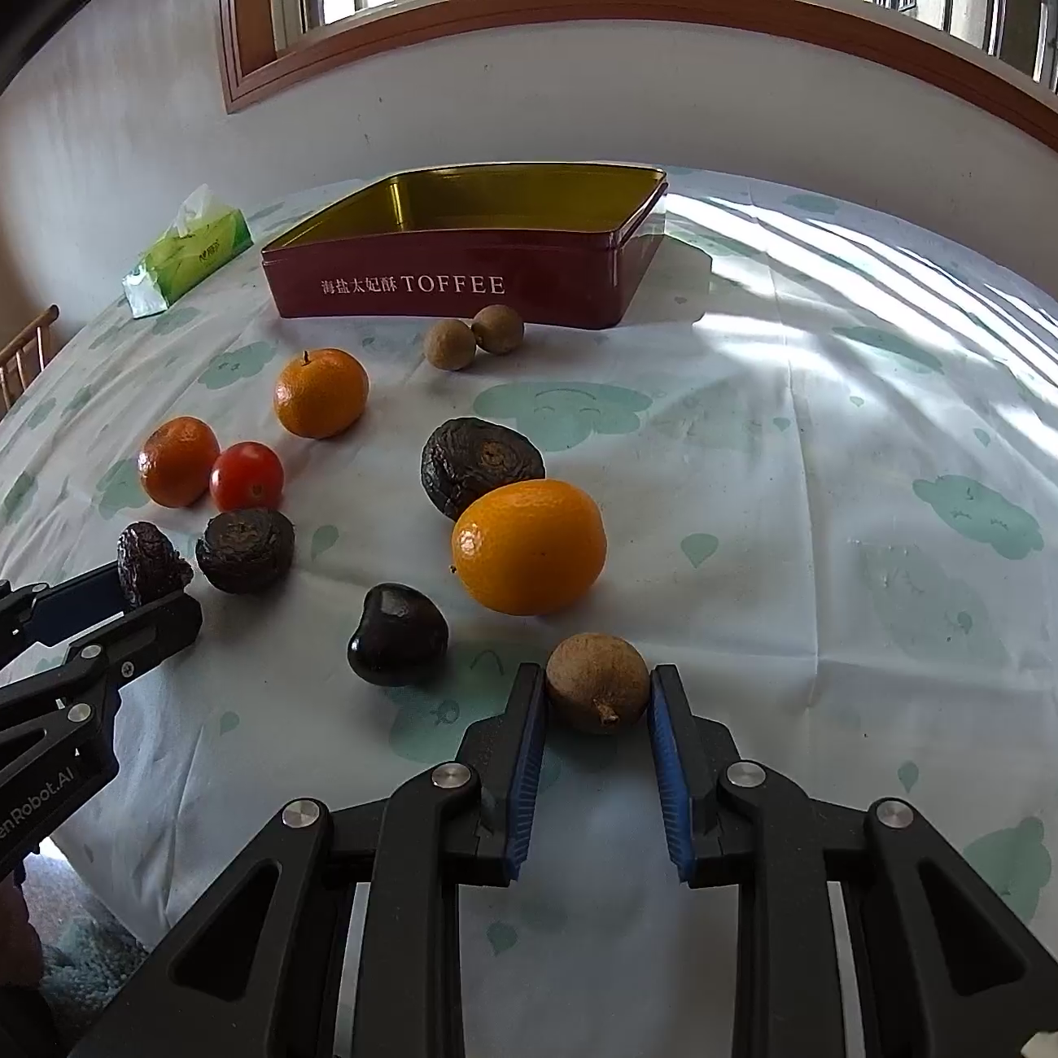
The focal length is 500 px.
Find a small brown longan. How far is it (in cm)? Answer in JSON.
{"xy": [597, 683], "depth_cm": 10.9}
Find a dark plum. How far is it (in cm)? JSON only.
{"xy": [395, 633], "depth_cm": 11.8}
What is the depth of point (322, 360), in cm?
16.8
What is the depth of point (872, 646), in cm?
13.5
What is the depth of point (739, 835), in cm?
6.7
